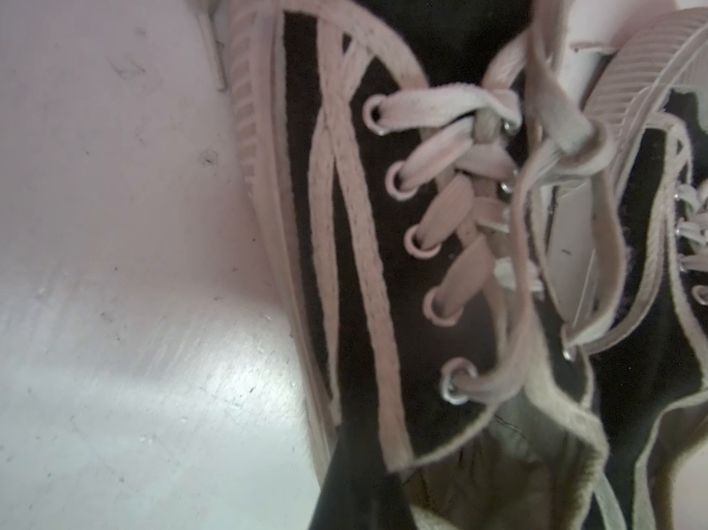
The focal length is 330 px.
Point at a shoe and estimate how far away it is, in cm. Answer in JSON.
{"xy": [677, 357], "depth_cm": 12.5}
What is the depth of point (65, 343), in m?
0.098
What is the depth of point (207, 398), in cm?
12.0
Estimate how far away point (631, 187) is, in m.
0.141
